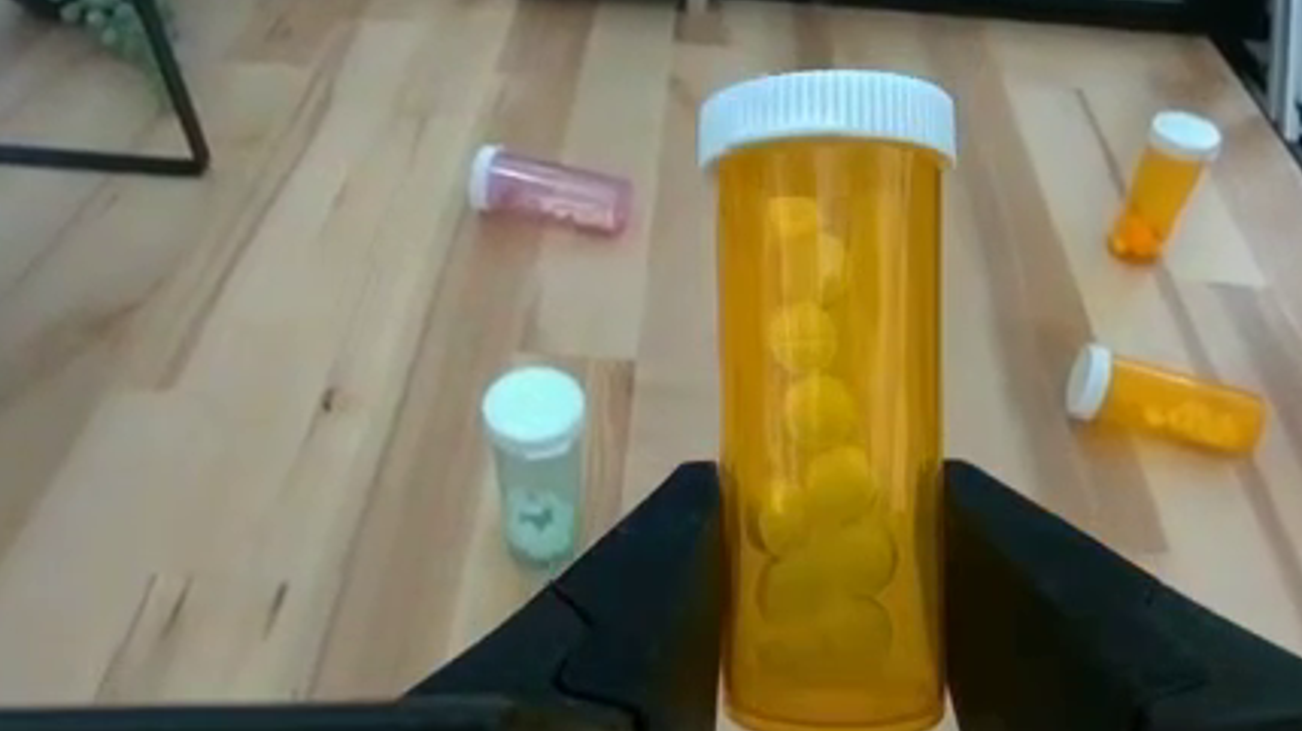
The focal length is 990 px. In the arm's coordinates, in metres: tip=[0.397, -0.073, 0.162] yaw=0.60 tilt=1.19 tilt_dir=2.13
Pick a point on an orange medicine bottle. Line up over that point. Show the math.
Orange medicine bottle: pixel (830, 362)
Going straight down, the gripper lands at: (820, 511)
Error right in the picture ≈ -0.003 m
Error up in the picture ≈ -0.001 m
Picture right, in the arm's axes = (cos(yaw), sin(yaw)) = (cos(0.60), sin(0.60)) = (0.825, 0.565)
Picture up, in the arm's axes = (-sin(yaw), cos(yaw)) = (-0.565, 0.825)
Move = error right × picture right + error up × picture up = -0.003 × (0.825, 0.565) + (-0.001) × (-0.565, 0.825) = (-0.002, -0.003) m
New position = tip + move = (0.397, -0.073) + (-0.002, -0.003) = (0.395, -0.076) m
Length of the move = √((-0.002)² + (-0.003)²) = 0.004 m
Lined up before moving (within 0.02 m)? 0.004 < 0.02, so yes
